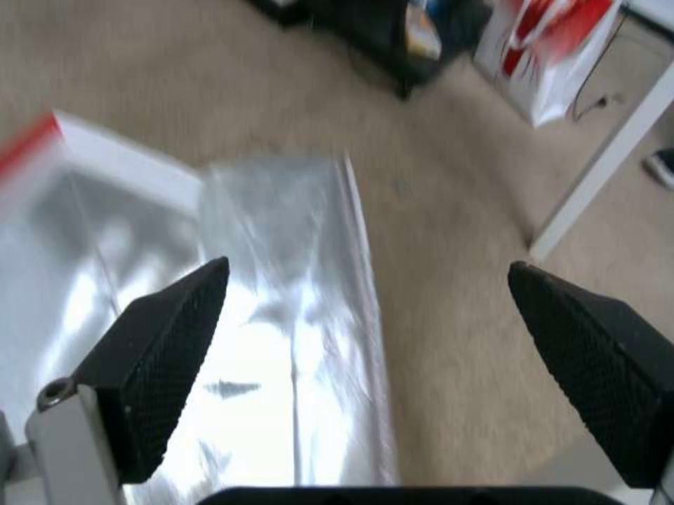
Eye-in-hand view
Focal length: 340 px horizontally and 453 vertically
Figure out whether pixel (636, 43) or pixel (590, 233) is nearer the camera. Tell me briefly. Pixel (590, 233), by the look of it.
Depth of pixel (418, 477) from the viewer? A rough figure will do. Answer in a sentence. The camera is 424 mm from pixel (418, 477).
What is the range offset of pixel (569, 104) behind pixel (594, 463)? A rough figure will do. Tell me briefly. About 601 mm further away.
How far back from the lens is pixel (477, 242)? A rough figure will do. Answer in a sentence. The depth is 687 mm.
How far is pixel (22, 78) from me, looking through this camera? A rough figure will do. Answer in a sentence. It's about 613 mm away.
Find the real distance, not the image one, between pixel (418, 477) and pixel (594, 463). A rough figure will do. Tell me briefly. Approximately 284 mm.
